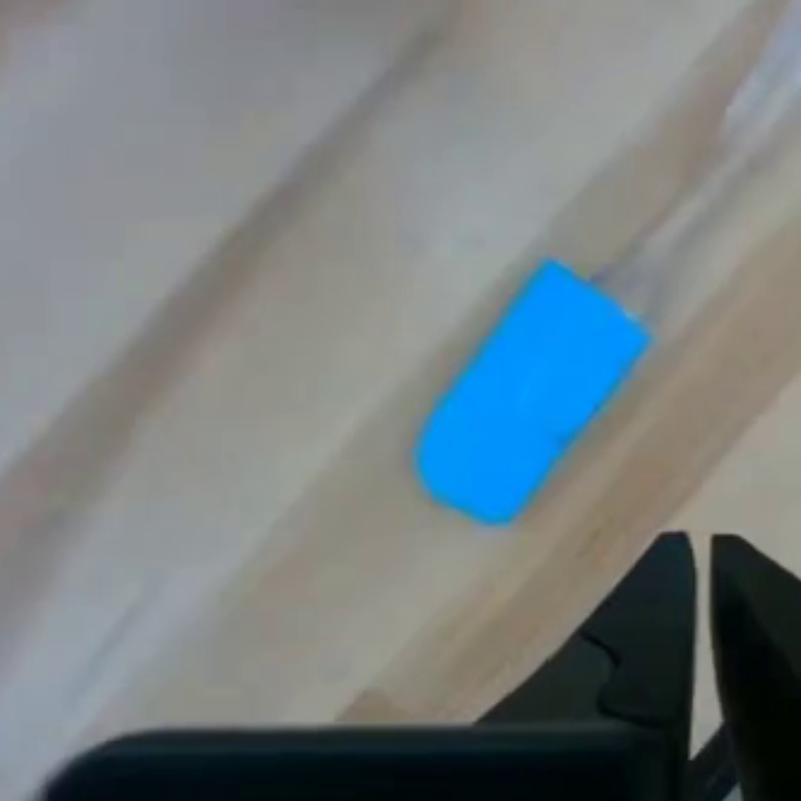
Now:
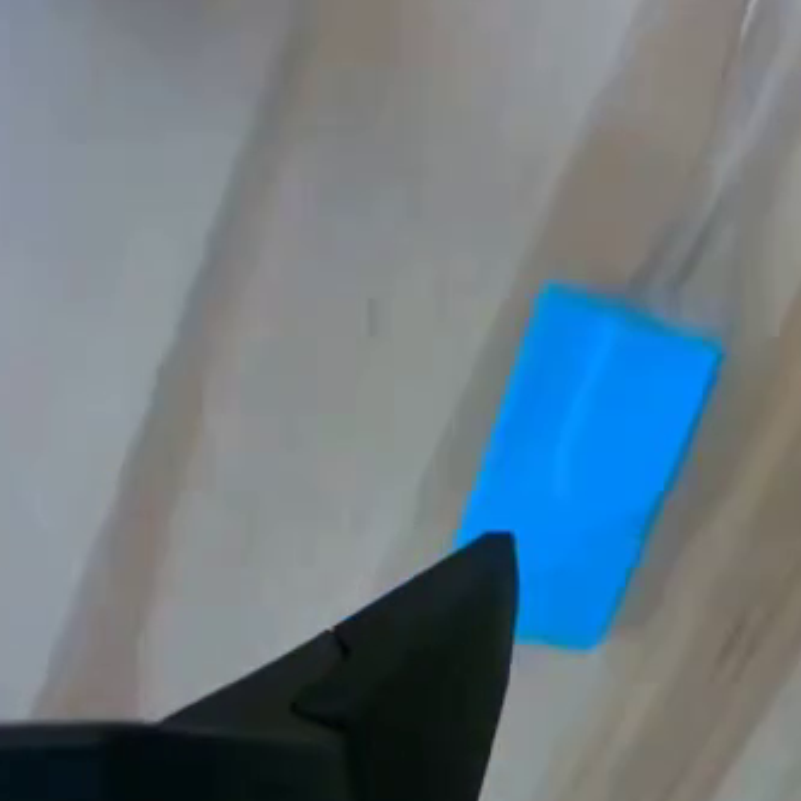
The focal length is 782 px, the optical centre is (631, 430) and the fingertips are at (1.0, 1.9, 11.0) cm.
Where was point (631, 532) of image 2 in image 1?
[551, 447]
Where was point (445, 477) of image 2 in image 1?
[423, 382]
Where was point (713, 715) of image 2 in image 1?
[564, 596]
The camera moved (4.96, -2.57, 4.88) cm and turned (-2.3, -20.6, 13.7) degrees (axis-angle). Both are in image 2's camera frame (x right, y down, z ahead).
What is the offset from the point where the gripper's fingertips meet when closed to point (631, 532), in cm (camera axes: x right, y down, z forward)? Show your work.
In image 1: (551, 447)
Lens distortion: small
With the camera's turn undone = (551, 447) rotated by (2.3, 20.6, -13.7) degrees = (837, 400)
Disparity in x = 837 - 631 = 206 px
Pixels from centre = 837 - 631 = 206 px
Depth = (focal length · move right - pixels from centre · move ahead) / disparity = (782 · 4.96 - 206 · 4.88) / 206 = (3878.72 - 1005.28) / 206 = 2873.44 / 206 = 13.9 cm
Right of the camera = (x - centre x) · depth / focal length = (631 - 631) · 13.9 / 782 = 0.0 cm
Down from the camera = (y - centre y) · depth / focal length = (532 - 430) · 13.9 / 782 = 1.8 cm
From the fingertips = (right, down, depth) - fingertips = (0.0, 1.8, 13.9) - (1.0, 1.9, 11.0) = (-1.0, -0.1, 2.9) cm
Is that point where the fingertips would close? no
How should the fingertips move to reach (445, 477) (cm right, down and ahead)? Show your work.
In image 1: (423, 382)
Lens distortion: small
With the camera's turn undone = (423, 382) rotated by (2.3, 20.6, -13.7) degrees = (697, 368)
Disparity in x = 697 - 445 = 252 px
Pixels from centre = 697 - 631 = 66 px
Depth = (focal length · move right - pixels from centre · move ahead) / disparity = (782 · 4.96 - 66 · 4.88) / 252 = (3878.72 - 322.08) / 252 = 3556.64 / 252 = 14.1 cm
Right of the camera = (x - centre x) · depth / focal length = (445 - 631) · 14.1 / 782 = -3.4 cm
Down from the camera = (y - centre y) · depth / focal length = (477 - 430) · 14.1 / 782 = 0.8 cm
From the fingertips = (right, down, depth) - fingertips = (-3.4, 0.8, 14.1) - (1.0, 1.9, 11.0) = (-4.4, -1.1, 3.1) cm
Is that point where the fingertips would close? no
